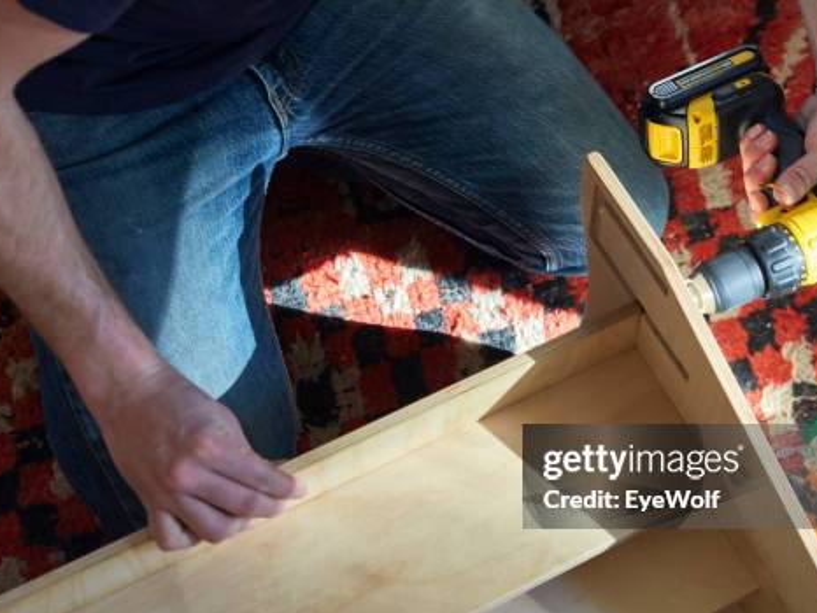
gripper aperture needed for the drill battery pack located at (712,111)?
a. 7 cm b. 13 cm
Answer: a.
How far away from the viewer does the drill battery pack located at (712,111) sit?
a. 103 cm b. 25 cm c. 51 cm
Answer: a.
